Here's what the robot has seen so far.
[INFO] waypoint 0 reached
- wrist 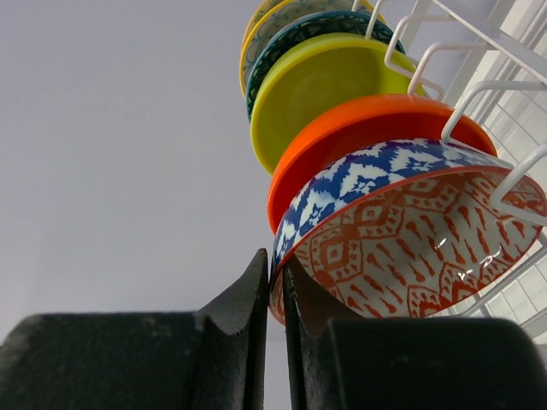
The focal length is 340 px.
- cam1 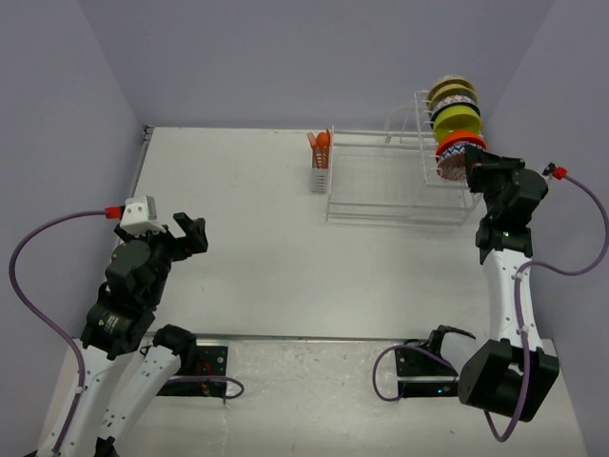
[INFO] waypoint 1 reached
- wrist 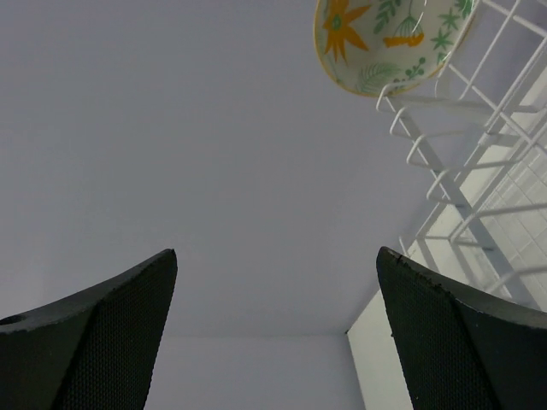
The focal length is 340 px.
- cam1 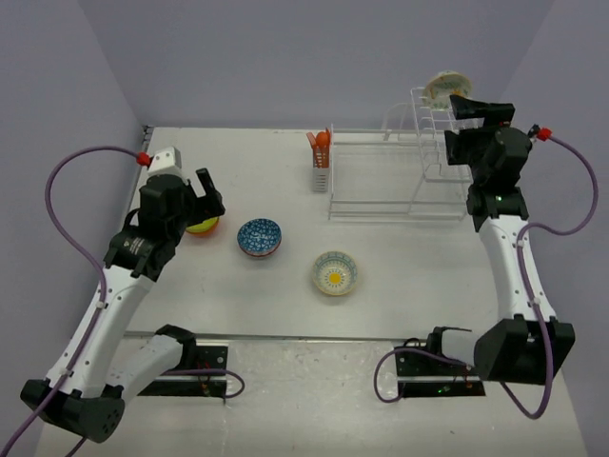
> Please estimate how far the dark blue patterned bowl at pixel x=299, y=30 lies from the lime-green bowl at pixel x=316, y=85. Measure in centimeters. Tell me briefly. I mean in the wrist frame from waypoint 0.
They're about 3.7 cm apart.
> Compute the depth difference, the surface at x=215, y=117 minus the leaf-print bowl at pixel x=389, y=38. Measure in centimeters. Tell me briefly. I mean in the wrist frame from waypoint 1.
About 19.0 cm further away.
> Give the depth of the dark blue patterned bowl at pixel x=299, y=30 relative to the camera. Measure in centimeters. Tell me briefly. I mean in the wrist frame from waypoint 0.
It's 21.8 cm away.
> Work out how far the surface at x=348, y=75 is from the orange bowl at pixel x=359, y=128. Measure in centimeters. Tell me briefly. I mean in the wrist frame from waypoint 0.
My estimate is 10.8 cm.
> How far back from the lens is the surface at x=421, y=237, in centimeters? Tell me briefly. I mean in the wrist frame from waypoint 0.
Roughly 18.5 cm.
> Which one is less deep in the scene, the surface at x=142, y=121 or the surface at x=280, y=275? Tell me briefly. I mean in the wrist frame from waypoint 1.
The surface at x=142, y=121, I think.
